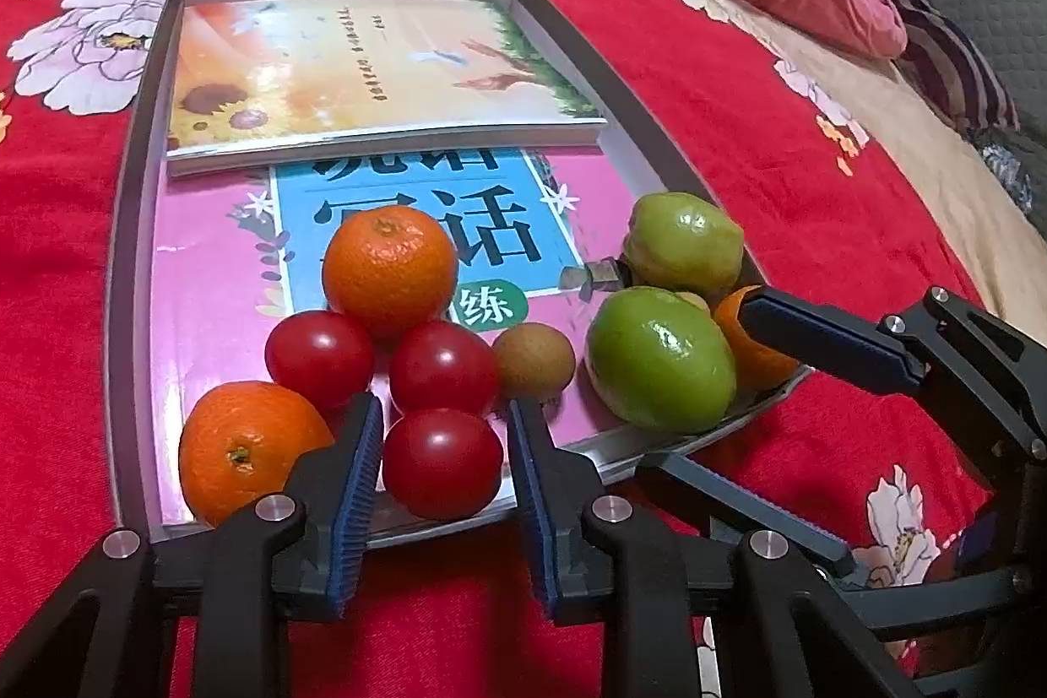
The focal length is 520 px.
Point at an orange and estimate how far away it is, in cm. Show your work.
Location: (389, 272)
Edge pixels: (337, 230), (446, 310)
Size in pixels = √((446 − 337)² + (310 − 230)²) = 135 px
Actual size ≈ 4.0 cm
Depth = focal length × actual size ÷ size in pixels = 520 × 4.0 ÷ 135 = 15.4 cm
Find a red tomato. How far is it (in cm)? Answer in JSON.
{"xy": [442, 462], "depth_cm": 10.5}
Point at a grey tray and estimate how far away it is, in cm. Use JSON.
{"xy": [132, 238], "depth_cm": 14.5}
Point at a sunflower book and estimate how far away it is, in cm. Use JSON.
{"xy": [368, 78], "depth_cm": 23.1}
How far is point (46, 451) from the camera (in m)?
0.12
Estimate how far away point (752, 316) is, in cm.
13.0
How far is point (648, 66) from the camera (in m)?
0.31
